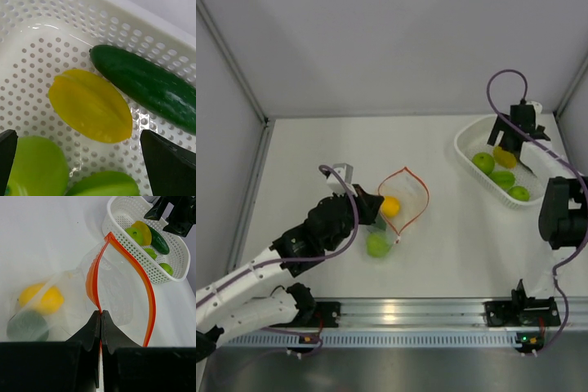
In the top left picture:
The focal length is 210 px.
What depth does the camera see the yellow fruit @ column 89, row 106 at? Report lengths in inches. 7.8
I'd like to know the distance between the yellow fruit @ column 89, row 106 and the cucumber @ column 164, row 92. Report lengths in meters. 0.073
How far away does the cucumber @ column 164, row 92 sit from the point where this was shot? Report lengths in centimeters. 20.6
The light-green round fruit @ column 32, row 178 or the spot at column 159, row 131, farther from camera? spot at column 159, row 131
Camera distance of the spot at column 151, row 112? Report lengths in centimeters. 22.5
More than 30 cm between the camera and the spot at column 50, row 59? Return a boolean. False
